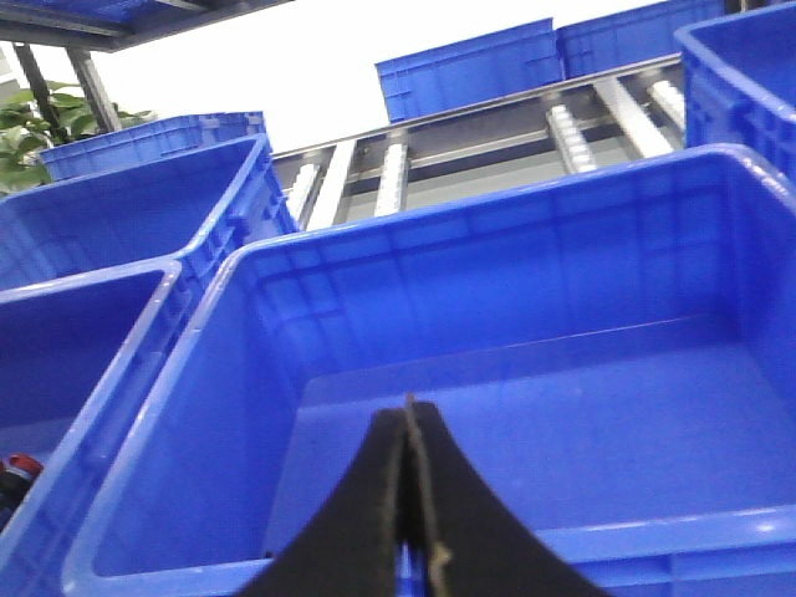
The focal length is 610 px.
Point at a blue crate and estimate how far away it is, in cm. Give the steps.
Position in the image: (495, 65)
Opposite edges: (383, 94), (555, 49)
Size in pixels = sqrt((555 - 383)**2 + (94 - 49)**2) = 178 px
Actual size ~ 41.8 cm
Distance = focal length * actual size / size in pixels = 610 * 41.8 / 178 = 143.2 cm
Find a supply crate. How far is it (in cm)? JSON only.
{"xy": [142, 143], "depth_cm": 162.5}
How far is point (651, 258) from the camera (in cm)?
52.2
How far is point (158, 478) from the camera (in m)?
0.371
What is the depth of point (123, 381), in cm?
44.3
